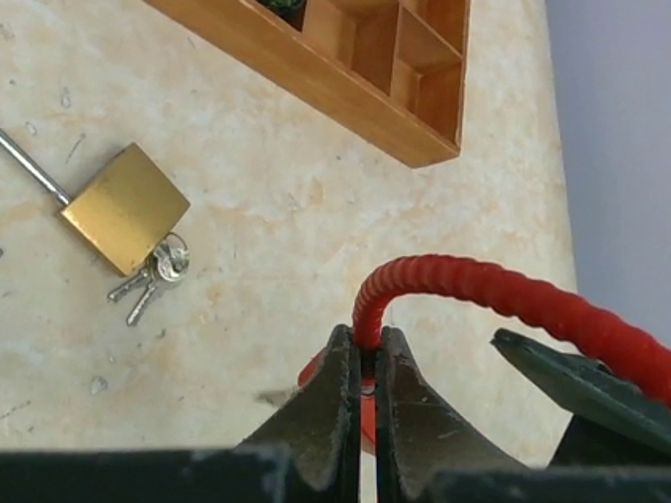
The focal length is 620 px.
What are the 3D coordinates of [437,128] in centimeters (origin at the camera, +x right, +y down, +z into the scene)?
(8.4, -10.0, 50.5)

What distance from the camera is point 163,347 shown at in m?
0.34

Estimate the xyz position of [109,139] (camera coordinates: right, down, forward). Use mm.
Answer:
(-119, -59, 333)

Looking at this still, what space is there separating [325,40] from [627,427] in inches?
14.00

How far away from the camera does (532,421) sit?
0.62 metres

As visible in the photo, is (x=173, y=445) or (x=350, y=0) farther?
(x=350, y=0)

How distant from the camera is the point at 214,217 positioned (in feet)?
1.23

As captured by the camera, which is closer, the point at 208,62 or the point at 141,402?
the point at 141,402

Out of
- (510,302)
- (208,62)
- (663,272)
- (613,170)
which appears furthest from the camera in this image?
(613,170)

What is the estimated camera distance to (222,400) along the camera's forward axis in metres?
0.36

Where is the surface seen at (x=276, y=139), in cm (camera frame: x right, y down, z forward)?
(-3.9, -7.4, 41.8)

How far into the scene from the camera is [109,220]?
1.023 feet

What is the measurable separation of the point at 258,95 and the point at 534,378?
0.28 m

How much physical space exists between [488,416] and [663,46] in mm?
493

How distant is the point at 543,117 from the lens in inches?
28.51

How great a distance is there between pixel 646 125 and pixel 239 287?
57.8cm

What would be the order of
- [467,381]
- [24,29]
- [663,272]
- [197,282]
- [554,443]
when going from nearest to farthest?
[24,29], [197,282], [467,381], [554,443], [663,272]

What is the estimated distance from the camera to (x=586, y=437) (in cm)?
22.9

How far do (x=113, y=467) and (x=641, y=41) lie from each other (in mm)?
840

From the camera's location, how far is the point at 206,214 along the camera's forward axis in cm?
37.1

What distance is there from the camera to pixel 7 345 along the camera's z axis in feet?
0.94

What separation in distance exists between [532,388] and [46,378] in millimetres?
482

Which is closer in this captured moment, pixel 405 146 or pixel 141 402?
pixel 141 402
